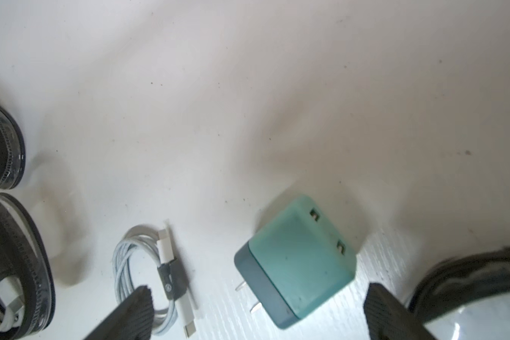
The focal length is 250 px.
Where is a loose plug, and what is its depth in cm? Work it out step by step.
Pixel: (295, 260)
Endpoints: (254, 295), (337, 229)
Size in the image = sqrt((337 - 254)^2 + (295 - 229)^2) = 106 px
Real size: about 5.1 cm
Distance = focal length * real size / size in the image = 250 * 5.1 / 106 = 12.0 cm
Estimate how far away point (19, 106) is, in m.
0.257
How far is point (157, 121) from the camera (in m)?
0.179
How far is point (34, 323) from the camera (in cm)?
19.2
